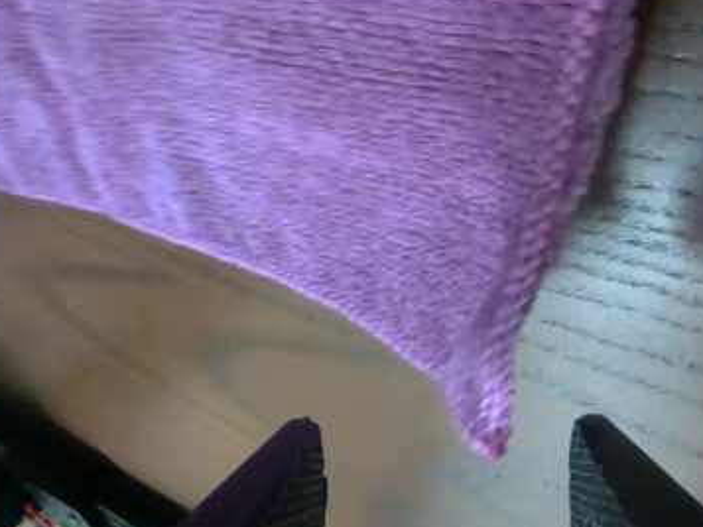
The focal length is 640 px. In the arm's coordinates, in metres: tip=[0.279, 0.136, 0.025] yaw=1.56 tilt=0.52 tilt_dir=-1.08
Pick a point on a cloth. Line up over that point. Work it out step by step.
Cloth: at (284, 67)
Going straight down, the gripper lands at: (514, 332)
Offset right in the image ~ -0.050 m
Offset up in the image ~ 0.037 m
Image right, in the arm's axes = (cos(yaw), sin(yaw)) = (cos(1.56), sin(1.56)) = (0.011, 1.000)
Image up, in the arm's axes = (-sin(yaw), cos(yaw)) = (-1.000, 0.011)
Move = offset right * image right + offset up * image up = -0.050 * (0.011, 1.000) + 0.037 * (-1.000, 0.011) = (-0.038, -0.050) m
Target = tip + move = (0.279, 0.136) + (-0.038, -0.050) = (0.241, 0.086) m
Length of the move = sqrt((-0.038)**2 + (-0.050)**2) = 0.063 m
Lined up before the move (within 0.02 m)? 0.063 >= 0.02, so no
